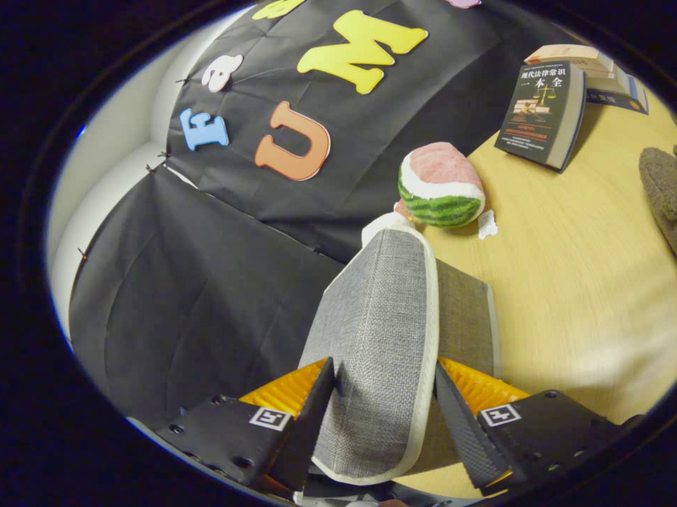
how far away is pixel x=348, y=189 from the camera in this shot -> 825 mm
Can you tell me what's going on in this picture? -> A gripper with black and orange fingers is around a grey fabric object beside a wooden table, with a watermelon-patterned toy, some books and colourful letters on black cloth nearby.
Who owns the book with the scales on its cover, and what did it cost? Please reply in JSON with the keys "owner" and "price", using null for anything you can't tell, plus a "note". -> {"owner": null, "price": null, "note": "The photo doesn't show who owns the book or what it cost."}
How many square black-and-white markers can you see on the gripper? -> There are two square markers on the gripper.
Which is the far one, pixel x=541, y=163 or pixel x=263, y=291? -> Pixel x=263, y=291
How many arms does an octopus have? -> An octopus has eight arms.
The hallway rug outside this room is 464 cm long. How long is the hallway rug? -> The hallway rug is 464 cm long.
Quick one: how much further out is pixel x=300, y=229 than the box seen at x=467, y=320? -> 861 mm
